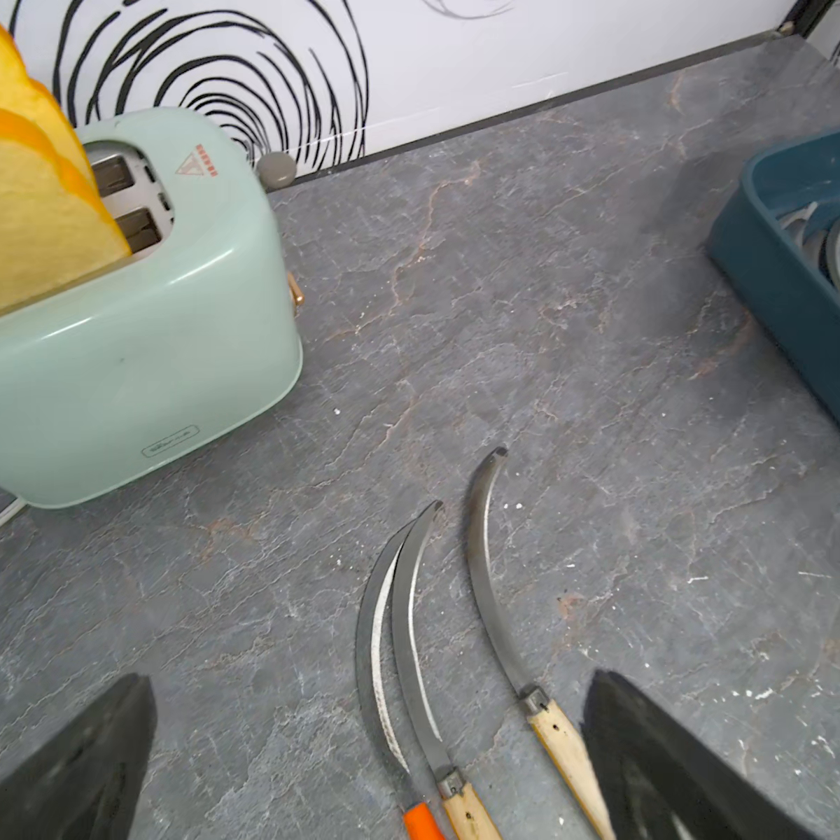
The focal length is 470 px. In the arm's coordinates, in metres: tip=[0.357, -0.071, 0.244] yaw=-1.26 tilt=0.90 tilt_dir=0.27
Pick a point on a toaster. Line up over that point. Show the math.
Toaster: at (66, 395)
Where the gripper would land: (353, 666)
Gap right in the picture ~ -0.151 m
Gap up in the picture ~ 0.122 m
Picture right, in the arm's axes = (cos(yaw), sin(yaw)) = (cos(-1.26), sin(-1.26)) = (0.306, -0.952)
Picture up, in the arm's axes = (-sin(yaw), cos(yaw)) = (0.952, 0.306)
Move = gap right * picture right + gap up * picture up = -0.151 * (0.306, -0.952) + 0.122 * (0.952, 0.306) = (0.070, 0.181) m
New position = tip + move = (0.357, -0.071) + (0.070, 0.181) = (0.427, 0.110) m
Length of the move = sqrt(0.070**2 + 0.181**2) = 0.194 m
Lined up already (within 0.02 m)? 0.194 >= 0.02, so no
